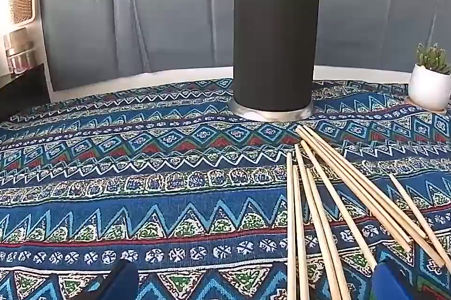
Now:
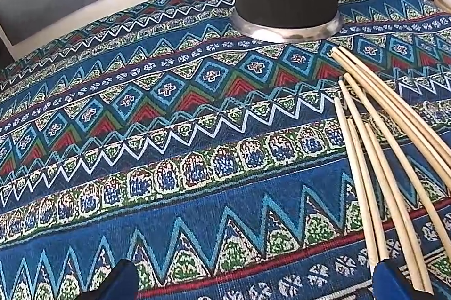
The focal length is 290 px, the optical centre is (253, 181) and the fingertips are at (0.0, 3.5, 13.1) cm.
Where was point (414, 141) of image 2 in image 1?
[346, 182]
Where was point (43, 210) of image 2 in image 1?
[58, 188]
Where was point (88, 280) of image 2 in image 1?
[76, 231]
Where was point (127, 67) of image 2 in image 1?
[145, 122]
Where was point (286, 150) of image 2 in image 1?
[242, 178]
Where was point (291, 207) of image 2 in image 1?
[235, 208]
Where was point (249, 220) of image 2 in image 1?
[203, 212]
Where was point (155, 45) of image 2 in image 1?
[169, 112]
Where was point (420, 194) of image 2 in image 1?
[343, 213]
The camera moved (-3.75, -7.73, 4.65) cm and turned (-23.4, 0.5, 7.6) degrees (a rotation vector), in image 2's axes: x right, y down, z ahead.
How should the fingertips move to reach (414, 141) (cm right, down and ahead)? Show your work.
Match in image 1: (346, 182)
Lens distortion: significant, but it mostly cancels in the depth
With the camera's turn undone = (346, 182) rotated by (23.4, -0.5, -7.6) degrees = (343, 43)
Shift in y = 43 - 141 = -98 px
Pixels from centre = 43 - 181 = -138 px
Depth = (focal length · move down - pixels from centre · move ahead) / shift = (290 · (-7.73) - (-138) · 4.65) / (-98) = (-2241.7 - (-641.7)) / (-98) = -1600 / (-98) = 16.3 cm
Right of the camera ≈ 10.2 cm
Down from the camera ≈ -2.6 cm
Offset = (right, down, depth) - fingertips = (10.2, -2.6, 16.3) - (0.0, 3.5, 13.1) = (10.2, -6.1, 3.2) cm
Between the fingers? no
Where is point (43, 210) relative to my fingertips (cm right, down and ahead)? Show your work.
Match in image 1: (58, 188)
Lens distortion: significant, but it mostly cancels in the depth
With the camera's turn undone = (58, 188) rotated by (23.4, -0.5, -7.6) degrees = (37, 93)
Shift in y = 93 - 210 = -117 px
Pixels from centre = 93 - 181 = -88 px
Depth = (focal length · move down - pixels from centre · move ahead) / shift = (290 · (-7.73) - (-88) · 4.65) / (-117) = (-2241.7 - (-409.2)) / (-117) = -1832.5 / (-117) = 15.7 cm
Right of the camera ≈ -14.1 cm
Down from the camera ≈ 1.9 cm
Offset = (right, down, depth) - fingertips = (-14.1, 1.9, 15.7) - (0.0, 3.5, 13.1) = (-14.1, -1.6, 2.6) cm
Between the fingers? no
